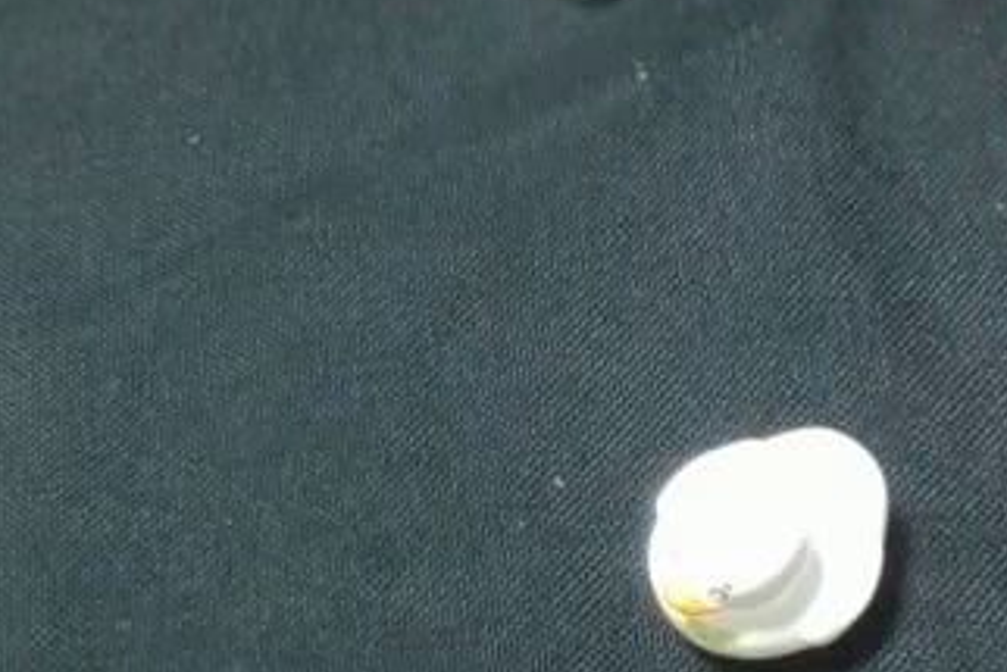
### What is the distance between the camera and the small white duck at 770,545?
Roughly 36.2 cm.

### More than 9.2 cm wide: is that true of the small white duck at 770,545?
no

